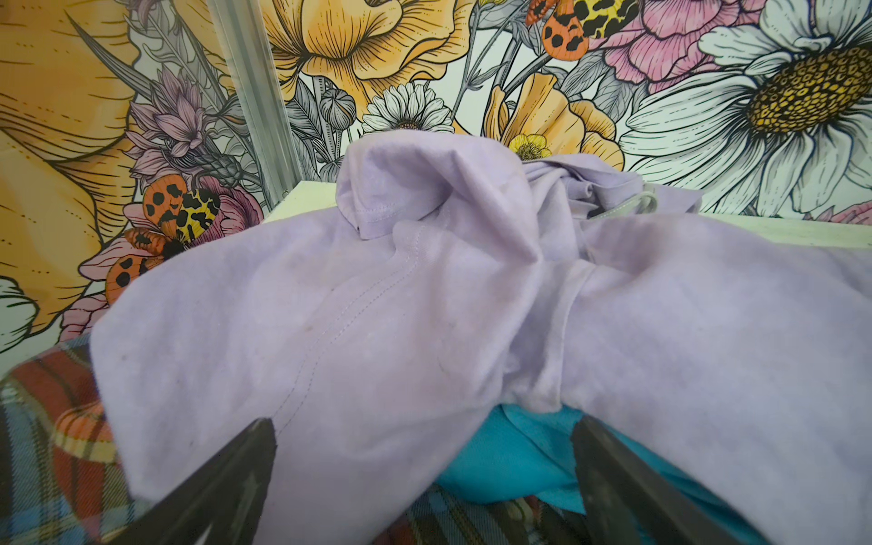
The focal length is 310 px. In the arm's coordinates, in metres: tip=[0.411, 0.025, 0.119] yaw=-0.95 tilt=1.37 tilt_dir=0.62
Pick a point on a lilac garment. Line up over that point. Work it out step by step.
Lilac garment: at (725, 368)
Where the gripper would land: (422, 463)
Error right in the picture ≈ 0.099 m
Error up in the picture ≈ 0.015 m
Picture right, in the arm's axes = (cos(yaw), sin(yaw)) = (cos(-0.95), sin(-0.95)) = (0.582, -0.813)
Picture up, in the arm's axes = (-sin(yaw), cos(yaw)) = (0.813, 0.582)
Move = error right × picture right + error up × picture up = 0.099 × (0.582, -0.813) + 0.015 × (0.813, 0.582) = (0.070, -0.072) m
Goal = tip + move = (0.411, 0.025) + (0.070, -0.072) = (0.481, -0.047) m
Length of the move = √(0.070² + (-0.072)²) = 0.100 m
Already lined up (within 0.02 m)? 0.100 ≥ 0.02, so no
